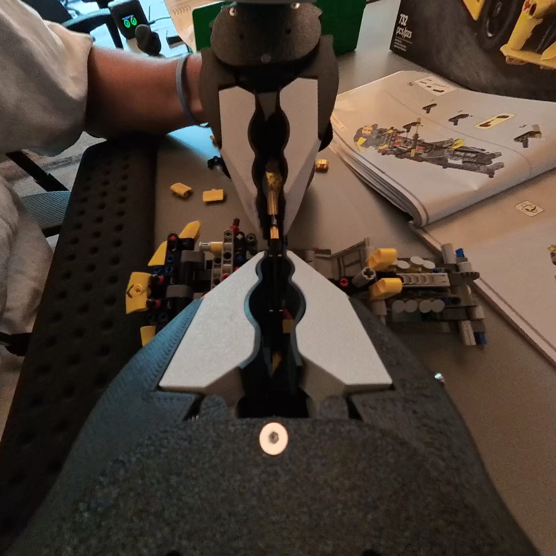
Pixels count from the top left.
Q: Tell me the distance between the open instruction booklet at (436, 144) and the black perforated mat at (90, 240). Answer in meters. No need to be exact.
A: approximately 0.38 meters
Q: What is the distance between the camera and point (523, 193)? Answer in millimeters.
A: approximately 218 millimeters
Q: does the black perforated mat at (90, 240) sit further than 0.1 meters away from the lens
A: yes
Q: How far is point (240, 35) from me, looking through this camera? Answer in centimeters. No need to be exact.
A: approximately 15 centimeters
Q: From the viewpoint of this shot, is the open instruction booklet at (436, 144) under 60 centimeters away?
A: yes
